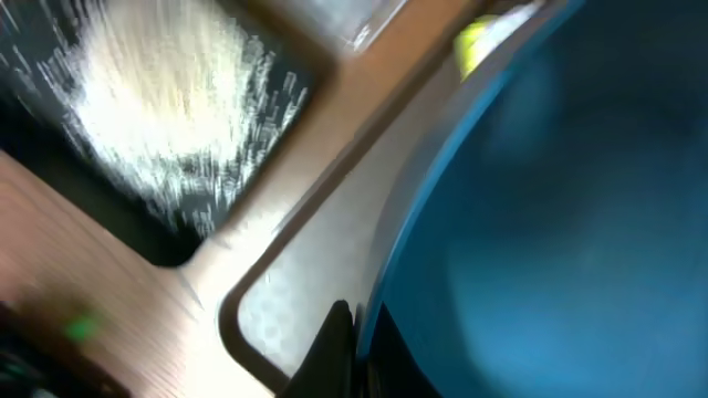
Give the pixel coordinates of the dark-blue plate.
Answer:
(553,222)

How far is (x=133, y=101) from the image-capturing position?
11.24 inches

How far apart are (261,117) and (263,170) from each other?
0.042 metres

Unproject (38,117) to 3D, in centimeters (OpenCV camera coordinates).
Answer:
(-26.0, -6.6, 29.5)

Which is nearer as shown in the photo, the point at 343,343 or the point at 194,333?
the point at 343,343

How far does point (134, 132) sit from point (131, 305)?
15.4 cm

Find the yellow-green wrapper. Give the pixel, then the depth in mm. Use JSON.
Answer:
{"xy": [476, 39], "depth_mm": 243}

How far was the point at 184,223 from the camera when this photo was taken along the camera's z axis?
0.981 ft

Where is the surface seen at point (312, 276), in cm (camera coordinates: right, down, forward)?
(-3.2, 6.6, 29.7)

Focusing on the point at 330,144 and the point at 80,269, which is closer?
the point at 330,144

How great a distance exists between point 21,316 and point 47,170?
0.153 meters

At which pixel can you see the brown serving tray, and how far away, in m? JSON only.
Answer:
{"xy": [290, 315], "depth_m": 0.305}

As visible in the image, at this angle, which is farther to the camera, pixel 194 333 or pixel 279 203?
pixel 194 333

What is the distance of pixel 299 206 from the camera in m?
0.289

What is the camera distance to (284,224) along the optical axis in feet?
0.960

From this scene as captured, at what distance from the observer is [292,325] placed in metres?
0.306

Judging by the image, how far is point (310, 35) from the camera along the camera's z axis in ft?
0.878

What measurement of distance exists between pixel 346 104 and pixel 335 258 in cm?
12.2

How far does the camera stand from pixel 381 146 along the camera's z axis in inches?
10.88

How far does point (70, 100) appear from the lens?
0.290 meters
